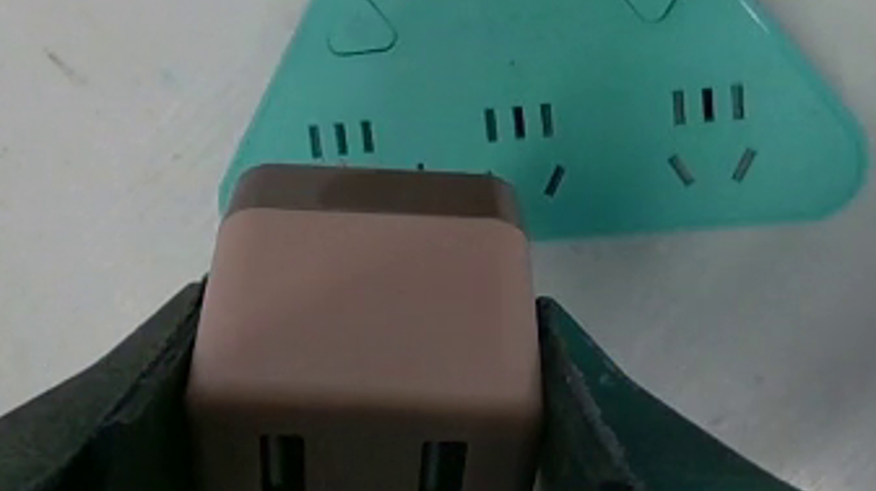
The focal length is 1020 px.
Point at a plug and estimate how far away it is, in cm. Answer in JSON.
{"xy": [365, 370], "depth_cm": 11.0}
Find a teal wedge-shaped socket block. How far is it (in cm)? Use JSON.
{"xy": [521, 19], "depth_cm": 22.1}
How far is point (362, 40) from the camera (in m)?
0.23
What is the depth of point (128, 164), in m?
0.29
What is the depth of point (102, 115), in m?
0.29
